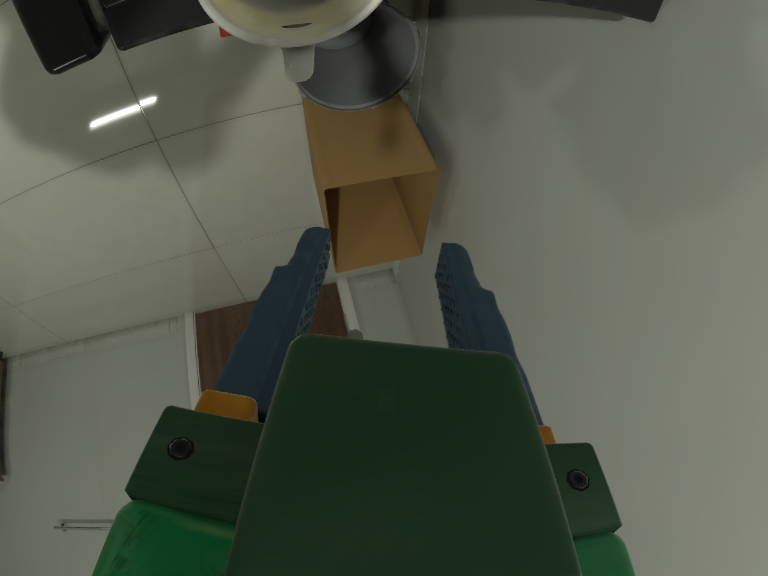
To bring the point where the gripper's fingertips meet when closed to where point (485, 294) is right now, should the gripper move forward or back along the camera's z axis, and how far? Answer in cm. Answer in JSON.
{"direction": "back", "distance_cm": 3.9}

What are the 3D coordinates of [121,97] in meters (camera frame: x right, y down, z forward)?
(-0.723, -0.525, 0.826)

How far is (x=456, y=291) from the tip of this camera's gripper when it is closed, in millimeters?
48

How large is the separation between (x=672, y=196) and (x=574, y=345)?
32.6cm

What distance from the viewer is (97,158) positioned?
3.137 feet

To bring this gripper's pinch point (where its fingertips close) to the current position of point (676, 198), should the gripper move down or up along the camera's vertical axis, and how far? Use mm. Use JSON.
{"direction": "up", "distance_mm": 81}

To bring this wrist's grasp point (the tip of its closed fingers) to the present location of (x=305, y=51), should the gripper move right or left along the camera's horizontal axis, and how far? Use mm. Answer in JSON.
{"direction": "left", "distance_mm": 36}

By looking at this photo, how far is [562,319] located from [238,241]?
1.314m

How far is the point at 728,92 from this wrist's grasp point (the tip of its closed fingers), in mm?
359

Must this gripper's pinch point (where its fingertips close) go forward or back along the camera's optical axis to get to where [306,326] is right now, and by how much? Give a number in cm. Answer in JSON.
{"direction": "back", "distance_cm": 4.8}

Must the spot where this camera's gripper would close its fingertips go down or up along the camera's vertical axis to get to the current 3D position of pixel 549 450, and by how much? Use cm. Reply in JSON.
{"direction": "down", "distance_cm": 4.5}

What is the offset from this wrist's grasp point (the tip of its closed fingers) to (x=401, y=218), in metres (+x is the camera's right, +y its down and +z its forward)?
(0.056, -0.209, 1.085)

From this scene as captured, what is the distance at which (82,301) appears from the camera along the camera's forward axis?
1533mm

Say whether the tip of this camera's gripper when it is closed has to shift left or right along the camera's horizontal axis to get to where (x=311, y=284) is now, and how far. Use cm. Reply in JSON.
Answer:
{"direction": "left", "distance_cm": 2.3}

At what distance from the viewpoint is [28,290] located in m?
1.313

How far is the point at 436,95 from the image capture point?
928mm

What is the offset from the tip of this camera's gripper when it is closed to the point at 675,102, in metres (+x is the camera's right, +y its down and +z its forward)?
(0.301, -0.176, 0.127)

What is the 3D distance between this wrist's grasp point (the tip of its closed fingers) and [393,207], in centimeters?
113.3

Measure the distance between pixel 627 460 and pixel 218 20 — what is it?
2.228ft

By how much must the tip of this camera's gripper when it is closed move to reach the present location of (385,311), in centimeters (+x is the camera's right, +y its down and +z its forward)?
(0.7, 13.3, 180.4)
